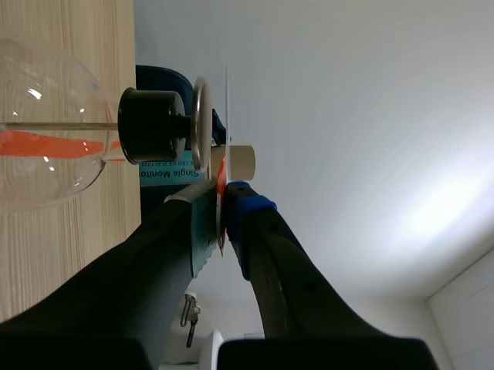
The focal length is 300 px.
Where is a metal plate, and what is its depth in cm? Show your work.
Pixel: (199, 124)
Endpoints: (201, 77), (201, 172)
Apparent size = 172 - 77 = 95 px
Physical size ≈ 4.6 cm
Depth = focal length · physical size / apparent size = 300 · 4.6 / 95 = 14.5 cm
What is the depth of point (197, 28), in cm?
81.3
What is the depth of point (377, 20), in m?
0.80
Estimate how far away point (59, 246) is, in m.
0.28
